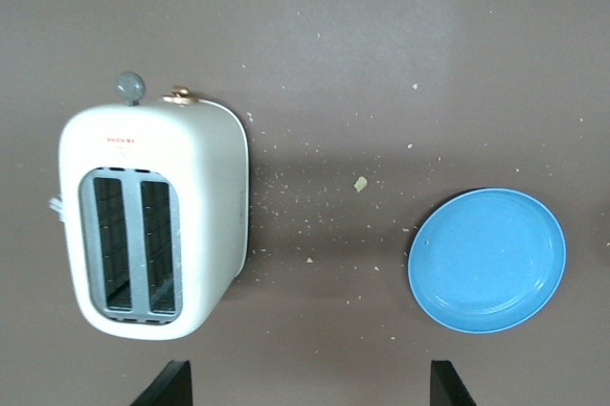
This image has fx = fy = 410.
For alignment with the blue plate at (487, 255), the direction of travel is right.
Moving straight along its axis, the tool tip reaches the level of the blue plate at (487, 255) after 0.365 metres.
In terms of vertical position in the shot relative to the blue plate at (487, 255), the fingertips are further down.
